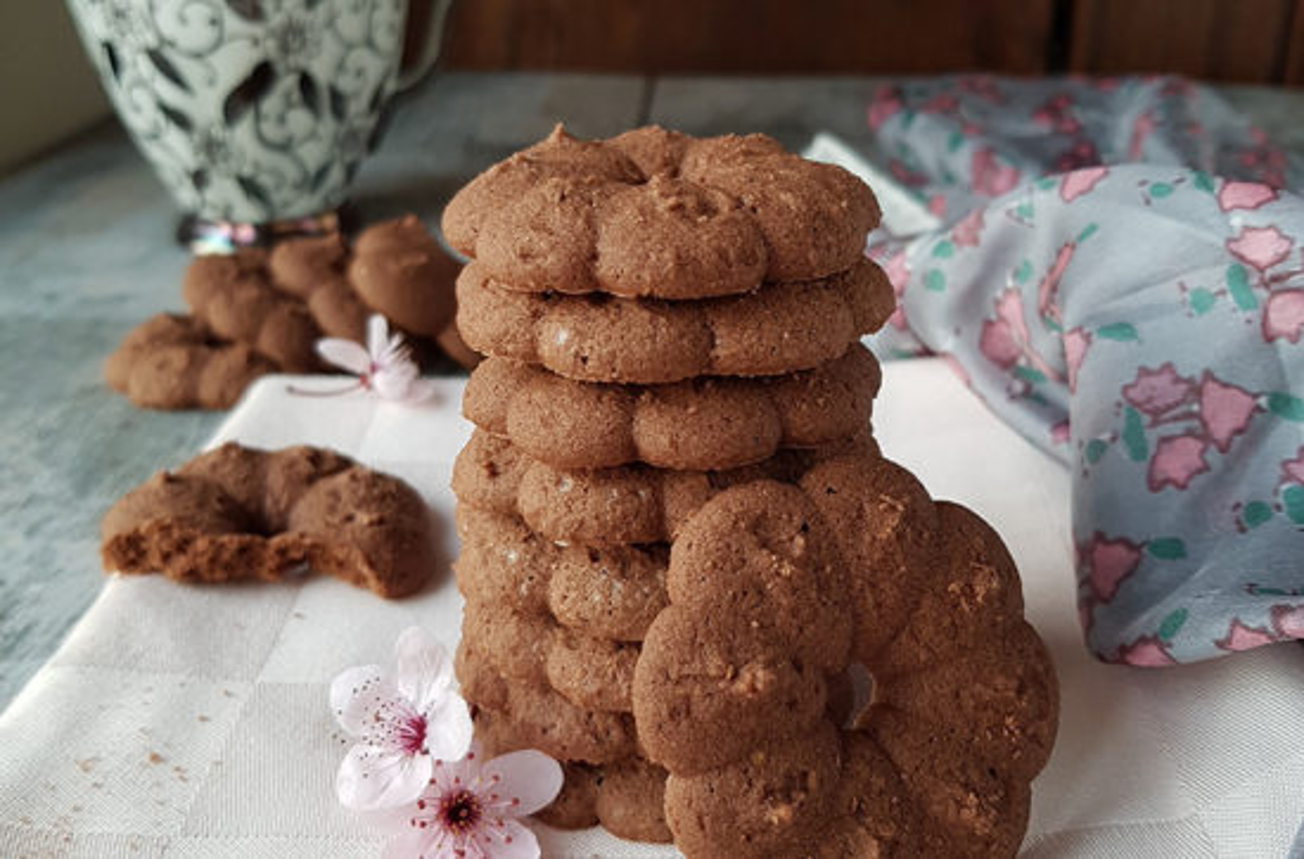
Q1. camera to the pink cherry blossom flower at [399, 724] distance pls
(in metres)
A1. Roughly 0.299 metres.

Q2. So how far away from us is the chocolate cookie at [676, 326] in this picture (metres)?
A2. Roughly 0.274 metres.

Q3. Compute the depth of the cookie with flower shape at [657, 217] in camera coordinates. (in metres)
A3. Roughly 0.274 metres.

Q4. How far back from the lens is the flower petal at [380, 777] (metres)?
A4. Roughly 0.292 metres.

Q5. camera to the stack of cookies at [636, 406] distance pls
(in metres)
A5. Roughly 0.282 metres.

